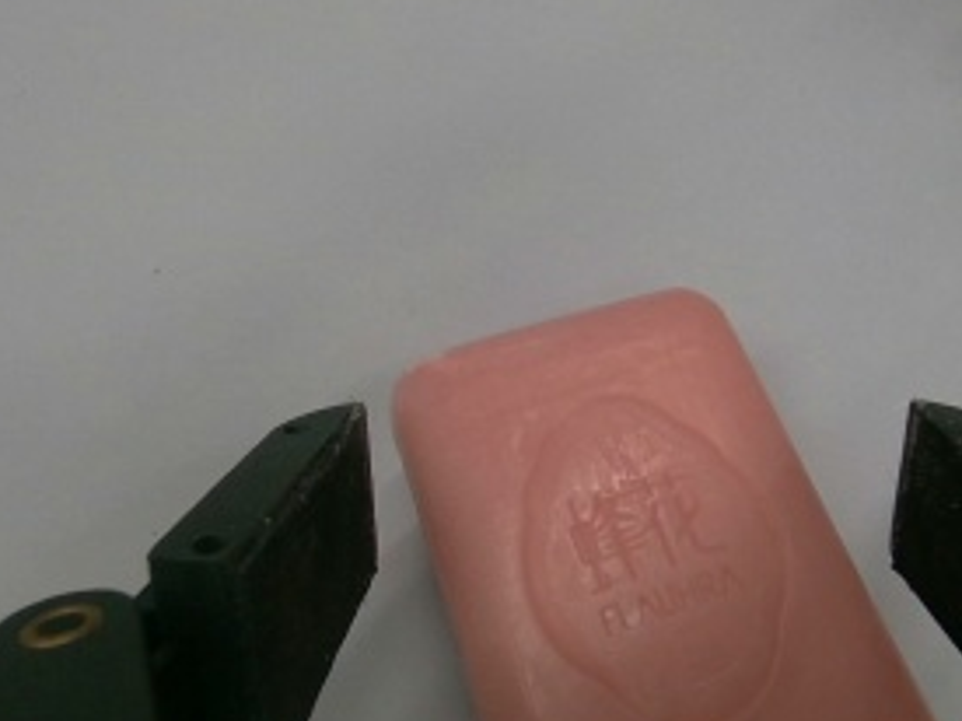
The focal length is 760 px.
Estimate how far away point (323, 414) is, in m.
0.094
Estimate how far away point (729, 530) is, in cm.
9.7
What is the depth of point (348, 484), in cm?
9.0
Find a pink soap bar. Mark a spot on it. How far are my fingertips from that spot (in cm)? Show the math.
Where the fingertips would meet: pixel (621, 456), depth ≈ 11.4 cm
Pink soap bar: pixel (697, 694), depth ≈ 8.9 cm
Ahead = object depth − fingertip depth = 8.9 − 11.4 = -2.5 cm
Right of the fingertips ≈ 0.7 cm
Down from the fingertips ≈ 2.6 cm
Straight-line distance = √(ahead² + right² + down²) = √((-2.5)² + 0.7² + 2.6²) = 3.7 cm
